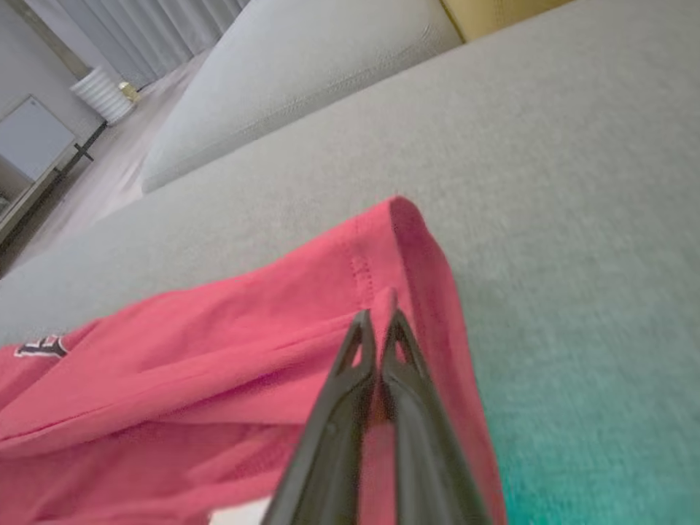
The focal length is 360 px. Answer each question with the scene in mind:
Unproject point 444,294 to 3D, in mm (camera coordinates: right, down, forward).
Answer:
(34, 12, 128)

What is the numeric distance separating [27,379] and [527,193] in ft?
1.013

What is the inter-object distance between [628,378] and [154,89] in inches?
159.67

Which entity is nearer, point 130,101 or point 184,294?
point 184,294

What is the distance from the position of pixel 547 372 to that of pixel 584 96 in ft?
0.504

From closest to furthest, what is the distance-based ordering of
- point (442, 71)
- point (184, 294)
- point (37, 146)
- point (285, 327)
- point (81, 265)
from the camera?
1. point (285, 327)
2. point (184, 294)
3. point (442, 71)
4. point (81, 265)
5. point (37, 146)

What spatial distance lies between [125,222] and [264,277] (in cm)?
29.7

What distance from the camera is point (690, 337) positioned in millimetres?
98

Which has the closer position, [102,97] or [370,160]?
[370,160]

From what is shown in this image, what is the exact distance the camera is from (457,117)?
22.0 centimetres

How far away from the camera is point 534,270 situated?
5.25 inches

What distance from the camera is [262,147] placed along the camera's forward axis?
0.335 meters

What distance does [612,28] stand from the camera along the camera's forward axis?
0.217 m

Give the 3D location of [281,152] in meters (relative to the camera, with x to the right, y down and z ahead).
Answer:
(-0.056, -0.089, 0.305)

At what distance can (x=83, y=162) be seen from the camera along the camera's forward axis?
2.781 meters

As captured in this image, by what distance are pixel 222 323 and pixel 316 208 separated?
90mm

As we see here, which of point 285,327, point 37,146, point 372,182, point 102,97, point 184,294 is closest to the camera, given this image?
point 285,327

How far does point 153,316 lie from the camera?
0.189 m

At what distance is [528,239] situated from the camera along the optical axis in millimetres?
143

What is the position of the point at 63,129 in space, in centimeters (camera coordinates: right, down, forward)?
(-186.9, -86.8, 248.5)

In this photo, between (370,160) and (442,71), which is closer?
(370,160)

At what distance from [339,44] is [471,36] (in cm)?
17.6

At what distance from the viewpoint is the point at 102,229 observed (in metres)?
0.403
